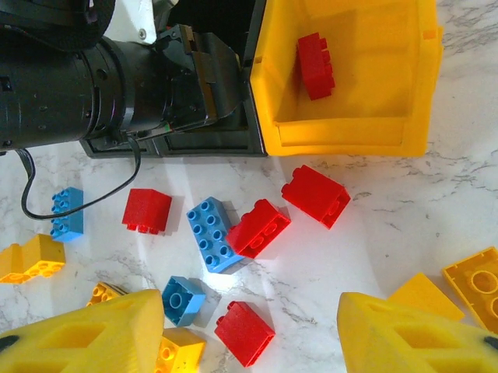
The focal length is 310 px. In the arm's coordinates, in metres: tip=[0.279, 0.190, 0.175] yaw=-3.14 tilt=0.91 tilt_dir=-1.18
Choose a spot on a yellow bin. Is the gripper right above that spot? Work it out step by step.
Yellow bin: at (349, 131)
Going straight down, the gripper lands at: (346, 311)
Offset right in the picture: about 0.023 m
Offset up in the picture: about 0.126 m
Picture right, in the arm's axes = (cos(yaw), sin(yaw)) = (cos(-3.14), sin(-3.14)) = (-1.000, -0.002)
Picture up, in the arm's axes = (-sin(yaw), cos(yaw)) = (0.002, -1.000)
Move = offset right * picture right + offset up * picture up = 0.023 * (-1.000, -0.002) + 0.126 * (0.002, -1.000) = (-0.023, -0.126) m
Target = tip + move = (0.279, 0.190) + (-0.023, -0.126) = (0.256, 0.064) m
Length of the move = sqrt((-0.023)^2 + (-0.126)^2) = 0.128 m
Lined up (within 0.02 m)? 0.128 >= 0.02, so no
